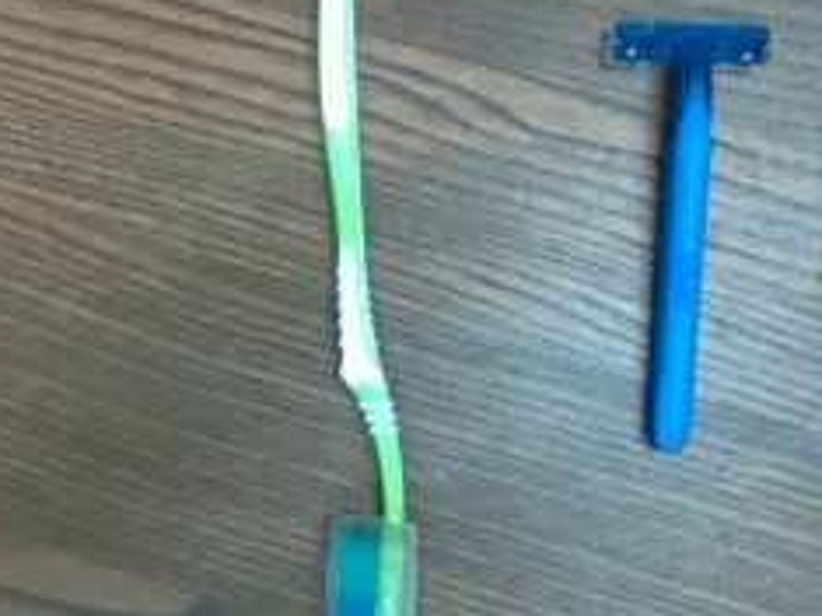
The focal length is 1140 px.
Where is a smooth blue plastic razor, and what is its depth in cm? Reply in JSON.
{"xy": [690, 47], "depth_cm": 29.9}
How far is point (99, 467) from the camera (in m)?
0.317
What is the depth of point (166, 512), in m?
0.316
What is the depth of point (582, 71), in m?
0.311
